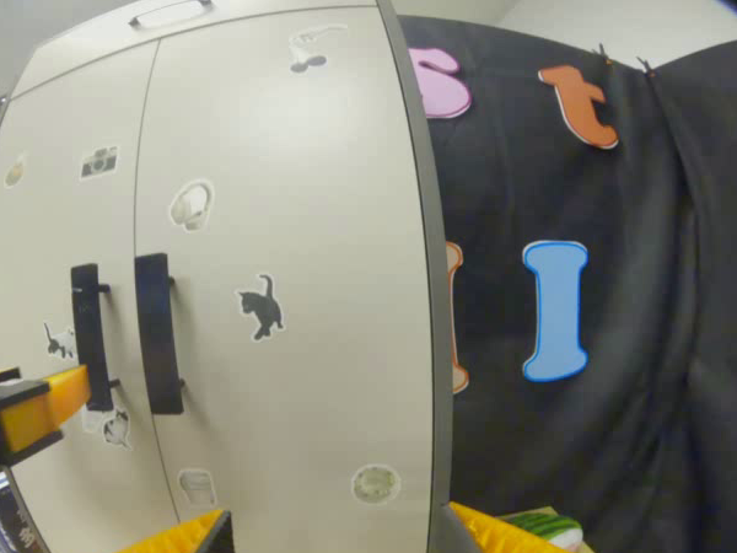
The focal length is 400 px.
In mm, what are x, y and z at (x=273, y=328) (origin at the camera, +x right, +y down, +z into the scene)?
(-76, 46, 304)

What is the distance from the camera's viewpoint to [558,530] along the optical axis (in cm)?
39.0

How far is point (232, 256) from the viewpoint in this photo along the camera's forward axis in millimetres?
307

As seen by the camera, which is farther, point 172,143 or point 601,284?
point 601,284

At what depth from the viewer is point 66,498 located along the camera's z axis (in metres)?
0.274

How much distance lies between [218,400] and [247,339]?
66mm

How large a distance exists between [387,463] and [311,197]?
261mm

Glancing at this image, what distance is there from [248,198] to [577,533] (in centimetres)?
65.0

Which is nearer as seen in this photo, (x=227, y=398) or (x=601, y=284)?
(x=227, y=398)

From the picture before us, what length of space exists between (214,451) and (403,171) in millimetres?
318

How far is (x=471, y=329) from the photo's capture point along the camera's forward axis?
0.644 meters

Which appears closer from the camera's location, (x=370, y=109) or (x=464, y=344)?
(x=370, y=109)

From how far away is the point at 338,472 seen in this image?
295 millimetres

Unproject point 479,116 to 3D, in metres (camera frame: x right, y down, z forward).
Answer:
(0.218, -0.363, 0.688)

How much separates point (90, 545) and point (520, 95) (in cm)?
110.2

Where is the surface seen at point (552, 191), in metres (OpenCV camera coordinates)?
(0.345, -0.197, 0.671)

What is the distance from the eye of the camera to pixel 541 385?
63.3 centimetres

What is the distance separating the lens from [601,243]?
661 mm

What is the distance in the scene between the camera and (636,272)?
650 mm

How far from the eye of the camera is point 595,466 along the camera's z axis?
612 millimetres

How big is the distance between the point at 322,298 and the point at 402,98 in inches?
8.50
